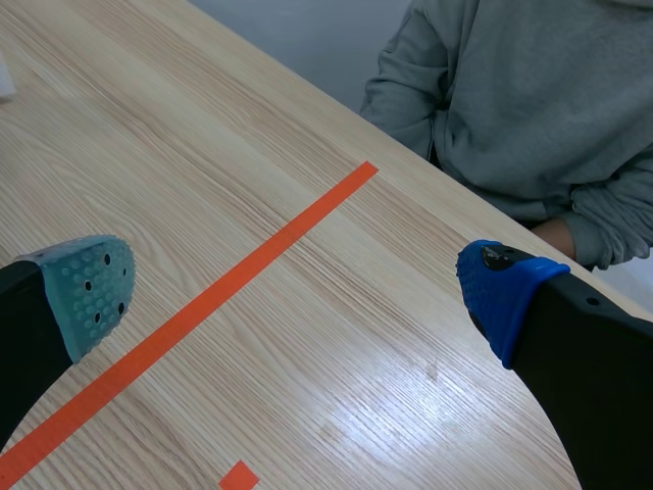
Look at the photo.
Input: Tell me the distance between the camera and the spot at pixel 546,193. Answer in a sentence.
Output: The distance between the camera and the spot at pixel 546,193 comes out to 65.6 cm.
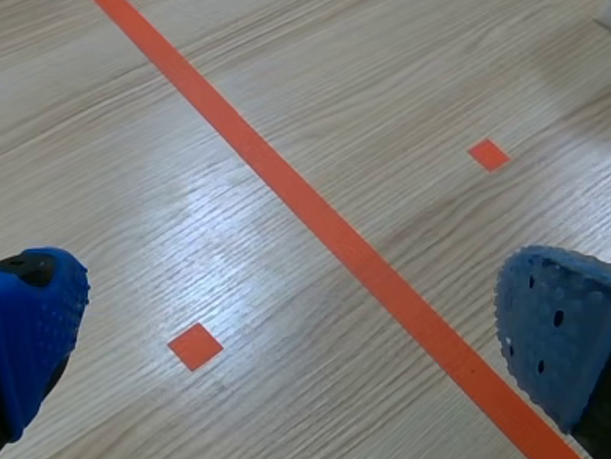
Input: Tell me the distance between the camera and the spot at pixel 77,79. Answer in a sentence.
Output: The distance between the camera and the spot at pixel 77,79 comes out to 39.7 cm.
